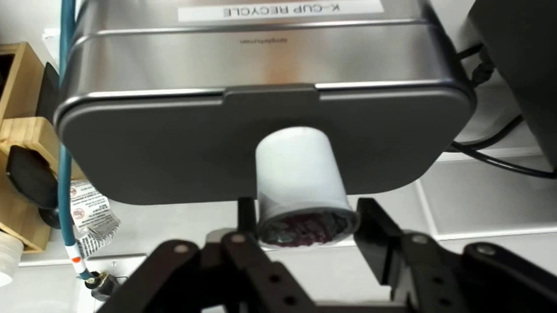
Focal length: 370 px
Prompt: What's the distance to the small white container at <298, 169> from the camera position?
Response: about 16.0 centimeters

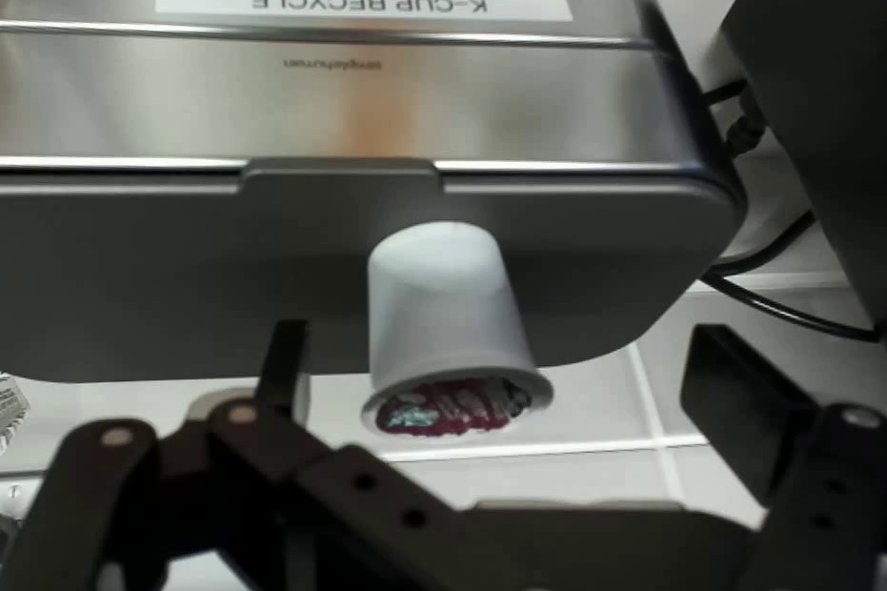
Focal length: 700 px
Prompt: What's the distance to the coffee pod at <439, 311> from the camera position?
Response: about 16.9 centimeters

